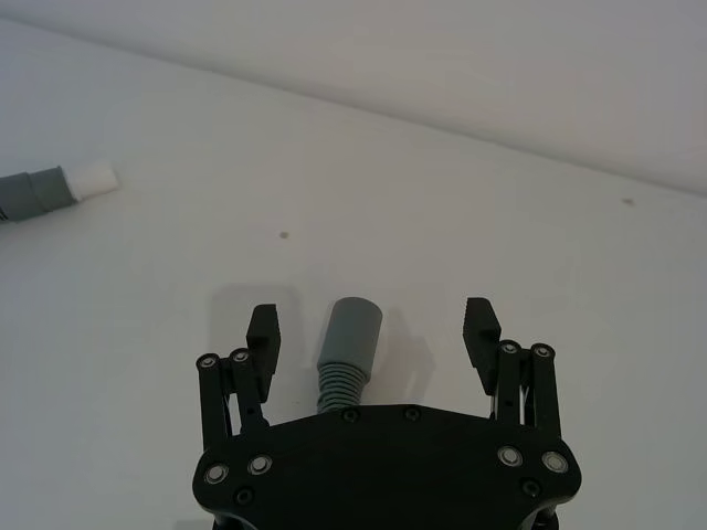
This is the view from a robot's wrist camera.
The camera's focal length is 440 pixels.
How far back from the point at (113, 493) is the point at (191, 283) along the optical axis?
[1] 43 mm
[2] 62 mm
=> 2
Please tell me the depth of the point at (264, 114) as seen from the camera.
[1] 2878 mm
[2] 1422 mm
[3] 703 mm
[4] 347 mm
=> 4
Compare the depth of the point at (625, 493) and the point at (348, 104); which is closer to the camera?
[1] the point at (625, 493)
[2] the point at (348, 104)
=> 1
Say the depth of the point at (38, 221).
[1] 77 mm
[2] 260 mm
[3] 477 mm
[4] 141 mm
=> 2
